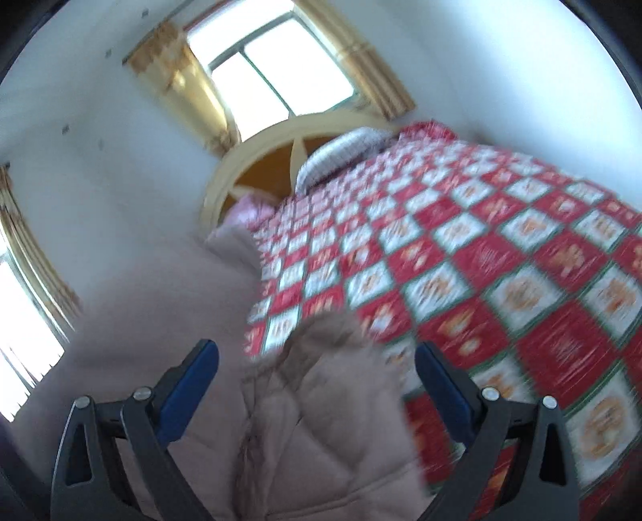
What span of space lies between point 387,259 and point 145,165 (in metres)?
2.230

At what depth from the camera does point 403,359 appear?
26.3 cm

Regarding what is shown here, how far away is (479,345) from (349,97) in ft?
6.147

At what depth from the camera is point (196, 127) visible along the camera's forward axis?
1.480m

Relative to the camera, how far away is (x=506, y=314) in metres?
0.211

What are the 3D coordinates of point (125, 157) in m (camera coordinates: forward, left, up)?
(1.590, 1.743, 1.072)

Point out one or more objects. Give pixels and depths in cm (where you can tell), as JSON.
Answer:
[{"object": "coat", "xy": [305, 421]}, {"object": "bedcover", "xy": [462, 281], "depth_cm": 29.3}]

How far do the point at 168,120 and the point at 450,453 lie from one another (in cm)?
234.5

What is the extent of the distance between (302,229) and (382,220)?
37.6 centimetres

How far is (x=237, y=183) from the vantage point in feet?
5.545

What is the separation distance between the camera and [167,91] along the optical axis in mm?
1289

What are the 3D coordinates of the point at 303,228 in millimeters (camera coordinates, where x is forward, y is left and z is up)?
(888, 38, 164)

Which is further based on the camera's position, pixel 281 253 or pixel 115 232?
pixel 115 232

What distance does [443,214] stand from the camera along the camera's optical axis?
43.2 centimetres

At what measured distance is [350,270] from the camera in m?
0.485

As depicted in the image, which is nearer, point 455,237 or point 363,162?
point 455,237

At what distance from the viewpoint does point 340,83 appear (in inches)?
56.76

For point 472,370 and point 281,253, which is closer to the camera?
point 472,370
